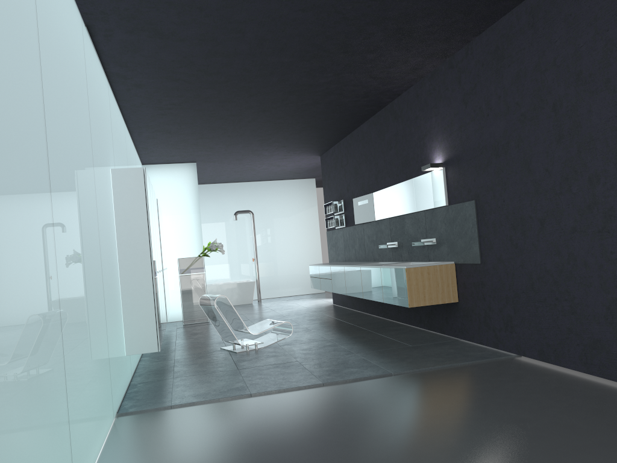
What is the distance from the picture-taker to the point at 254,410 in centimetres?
493

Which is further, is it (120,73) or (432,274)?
(432,274)

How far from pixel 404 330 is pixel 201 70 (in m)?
4.97

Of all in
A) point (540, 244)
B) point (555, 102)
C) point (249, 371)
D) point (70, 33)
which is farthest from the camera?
point (249, 371)

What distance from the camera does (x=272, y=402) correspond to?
5.14m

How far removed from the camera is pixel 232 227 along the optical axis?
16.9 m

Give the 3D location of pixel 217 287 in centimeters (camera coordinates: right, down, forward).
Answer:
(-266, 128, 1556)

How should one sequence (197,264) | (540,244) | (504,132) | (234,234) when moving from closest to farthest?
(540,244) → (504,132) → (197,264) → (234,234)

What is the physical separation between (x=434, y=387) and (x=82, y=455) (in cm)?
317

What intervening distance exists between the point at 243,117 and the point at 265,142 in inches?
87.5

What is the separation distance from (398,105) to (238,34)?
3.74 metres

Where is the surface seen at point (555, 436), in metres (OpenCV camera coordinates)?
(1.70, 1.33, 3.69)

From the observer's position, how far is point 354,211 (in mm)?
10971

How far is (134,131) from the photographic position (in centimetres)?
952

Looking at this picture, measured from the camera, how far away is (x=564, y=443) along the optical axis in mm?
3548

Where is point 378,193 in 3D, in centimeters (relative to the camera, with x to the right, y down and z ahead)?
(129, -91, 983)

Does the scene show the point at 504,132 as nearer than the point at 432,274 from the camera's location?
Yes

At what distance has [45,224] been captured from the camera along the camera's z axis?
301 centimetres

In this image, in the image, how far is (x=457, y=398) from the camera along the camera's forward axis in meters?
4.76

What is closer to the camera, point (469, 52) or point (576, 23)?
point (576, 23)

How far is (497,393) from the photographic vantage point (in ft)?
15.7

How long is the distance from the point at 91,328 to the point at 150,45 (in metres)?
3.27

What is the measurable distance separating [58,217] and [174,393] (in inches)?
117
